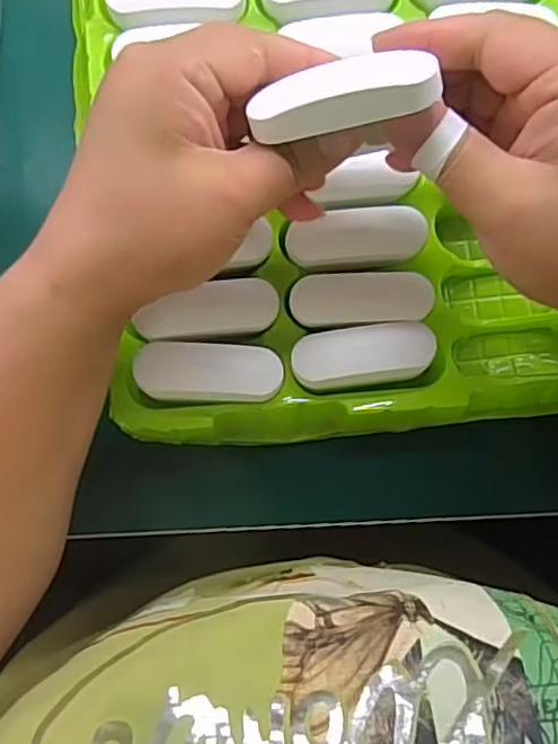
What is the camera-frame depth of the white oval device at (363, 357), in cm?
31.0
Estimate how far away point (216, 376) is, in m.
0.30
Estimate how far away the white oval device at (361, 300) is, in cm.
31.4
